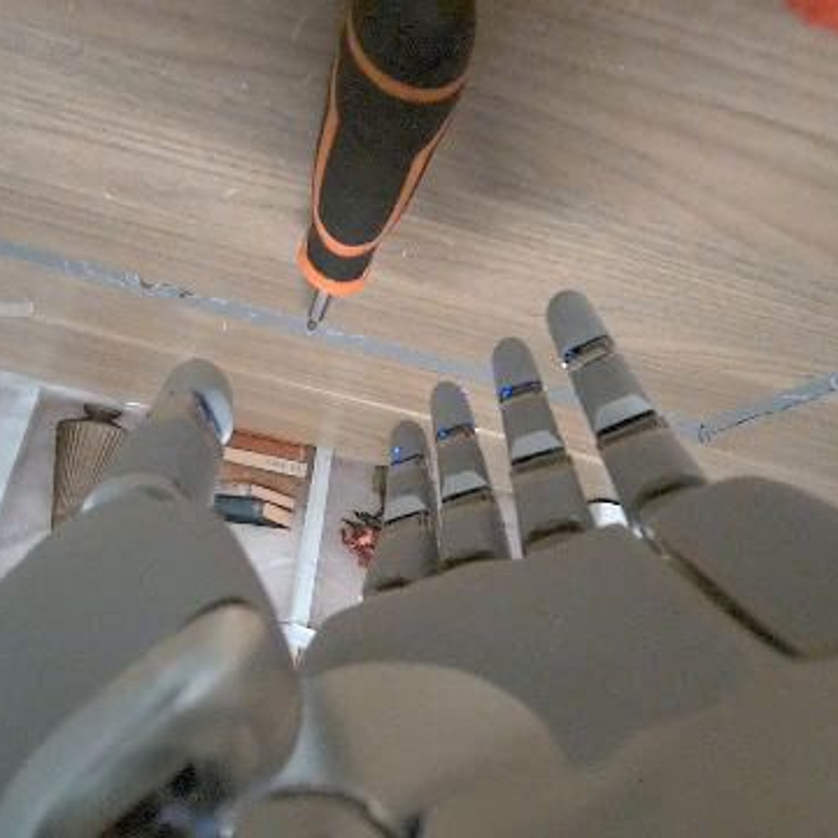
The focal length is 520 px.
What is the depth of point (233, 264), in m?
0.281
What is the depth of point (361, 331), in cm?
32.6
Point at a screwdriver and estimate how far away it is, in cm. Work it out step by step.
Pixel: (380, 164)
Edges: (317, 149), (421, 172)
Size in the image = √((421 - 317)² + (172 - 149)²) = 107 px
Real size ≈ 3.6 cm
Distance = focal length · real size / size in the image = 520 · 3.6 / 107 = 17.5 cm
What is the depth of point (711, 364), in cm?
28.2
